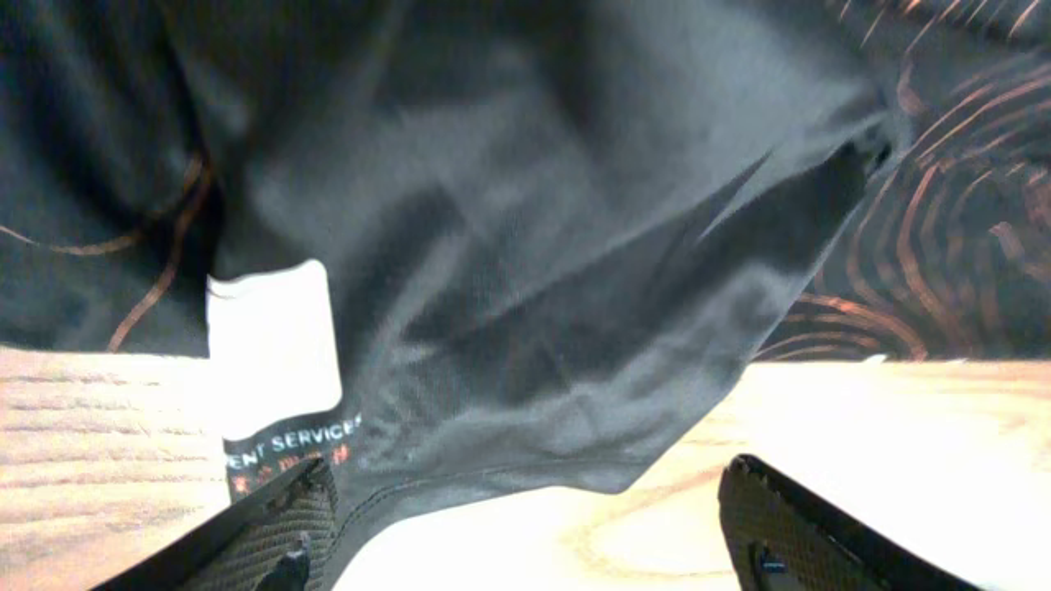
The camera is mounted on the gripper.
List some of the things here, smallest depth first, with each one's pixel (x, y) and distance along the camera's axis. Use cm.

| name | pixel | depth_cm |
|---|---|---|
| black t-shirt | [550, 238] | 15.0 |
| black patterned cloth | [946, 255] | 22.1 |

